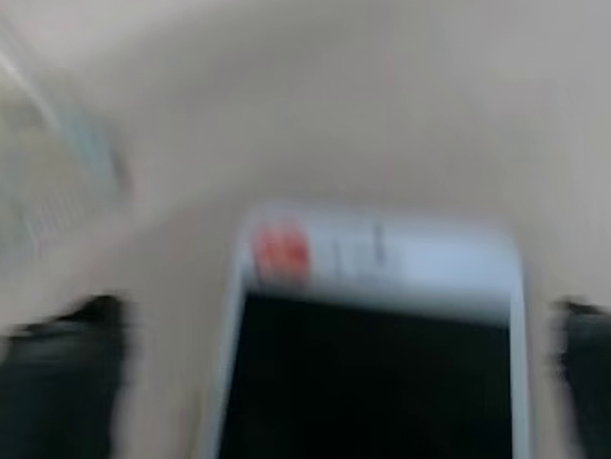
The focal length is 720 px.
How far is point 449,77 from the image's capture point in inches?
6.52

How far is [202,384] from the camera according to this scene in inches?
4.91

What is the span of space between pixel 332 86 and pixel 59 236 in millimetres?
69

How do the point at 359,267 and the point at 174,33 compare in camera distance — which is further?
the point at 174,33

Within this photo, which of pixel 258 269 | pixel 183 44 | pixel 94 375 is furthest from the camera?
pixel 183 44

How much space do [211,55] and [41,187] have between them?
5.1 cm

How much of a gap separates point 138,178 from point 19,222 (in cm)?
2.6

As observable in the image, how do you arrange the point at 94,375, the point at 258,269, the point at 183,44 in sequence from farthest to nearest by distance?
1. the point at 183,44
2. the point at 258,269
3. the point at 94,375

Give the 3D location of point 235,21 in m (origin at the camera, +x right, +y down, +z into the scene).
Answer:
(-0.017, -0.050, 0.176)

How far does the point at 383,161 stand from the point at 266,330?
0.046 metres

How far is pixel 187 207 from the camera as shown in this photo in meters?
0.147

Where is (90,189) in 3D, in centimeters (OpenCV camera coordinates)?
(-4.5, -0.8, 14.9)

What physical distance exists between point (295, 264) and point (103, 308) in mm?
50

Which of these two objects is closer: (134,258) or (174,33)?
(134,258)

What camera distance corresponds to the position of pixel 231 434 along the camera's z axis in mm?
119

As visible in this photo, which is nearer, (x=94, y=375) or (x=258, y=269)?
(x=94, y=375)

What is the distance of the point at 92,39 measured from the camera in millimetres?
172

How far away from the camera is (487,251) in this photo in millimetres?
142

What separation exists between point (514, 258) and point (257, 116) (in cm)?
6.3

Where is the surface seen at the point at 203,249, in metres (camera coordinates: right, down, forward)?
(-0.020, 0.004, 0.141)

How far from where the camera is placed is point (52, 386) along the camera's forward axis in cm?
7.1

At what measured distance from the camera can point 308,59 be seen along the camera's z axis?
0.558ft

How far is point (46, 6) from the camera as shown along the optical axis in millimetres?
177
